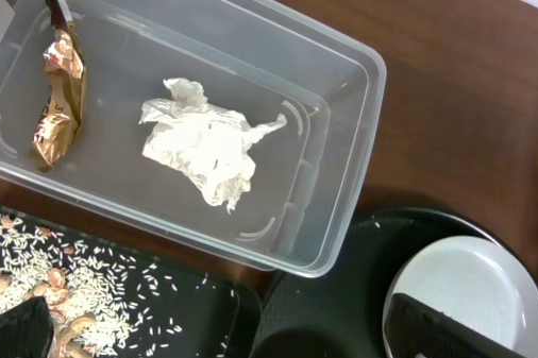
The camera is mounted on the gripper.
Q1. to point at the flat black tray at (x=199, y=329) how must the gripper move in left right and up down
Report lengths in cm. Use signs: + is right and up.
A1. -2.1, -18.5

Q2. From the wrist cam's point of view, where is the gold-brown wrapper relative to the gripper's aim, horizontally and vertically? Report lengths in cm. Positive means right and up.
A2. -14.1, 1.3

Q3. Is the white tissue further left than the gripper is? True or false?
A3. True.

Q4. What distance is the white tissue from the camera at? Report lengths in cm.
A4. 29.8

